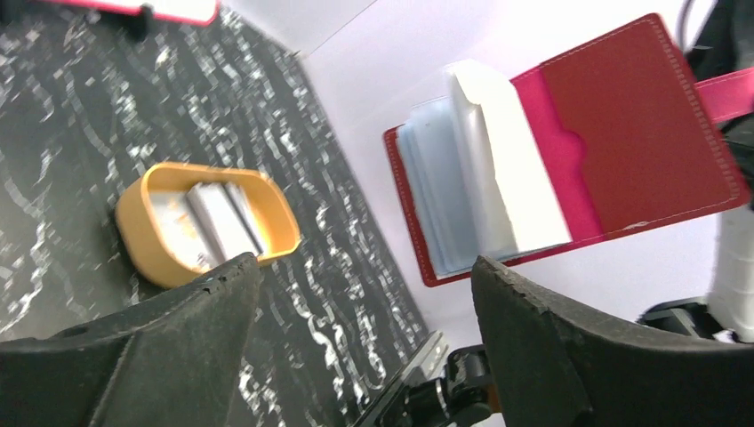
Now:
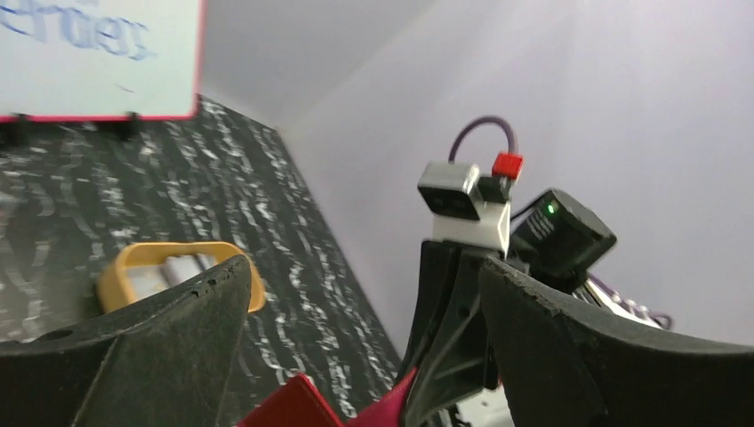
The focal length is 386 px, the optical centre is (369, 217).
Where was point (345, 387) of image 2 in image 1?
[372, 338]
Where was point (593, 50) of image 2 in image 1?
out of view
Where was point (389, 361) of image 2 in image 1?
[410, 312]
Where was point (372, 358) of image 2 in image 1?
[394, 310]
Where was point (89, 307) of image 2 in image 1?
[107, 236]
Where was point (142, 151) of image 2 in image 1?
[157, 57]
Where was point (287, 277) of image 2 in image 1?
[314, 219]
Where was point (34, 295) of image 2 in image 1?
[40, 218]
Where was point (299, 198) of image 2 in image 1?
[321, 133]
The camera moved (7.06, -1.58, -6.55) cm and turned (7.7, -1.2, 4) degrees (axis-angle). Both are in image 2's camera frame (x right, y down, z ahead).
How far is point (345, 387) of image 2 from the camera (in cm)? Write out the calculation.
Same point in image 1: (372, 338)
Lens distortion: small
Without the rotation = (372, 338) rotated by (-7.7, 1.2, -4) degrees = (391, 397)
Parallax in x = 391 − 345 = 46 px
Pixels from centre = 391 − 369 = 22 px
Depth = (focal length × move right − pixels from centre × move ahead) ÷ parallax = (386 × 7.06 − 22 × (-6.55)) ÷ 46 = (2725.16 − (-144.1)) ÷ 46 = 2869.26 ÷ 46 = 62.4 cm
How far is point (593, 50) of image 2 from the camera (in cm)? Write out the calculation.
Same point in image 1: out of view, so can't triangulate
Depth ≈ 76.3 cm
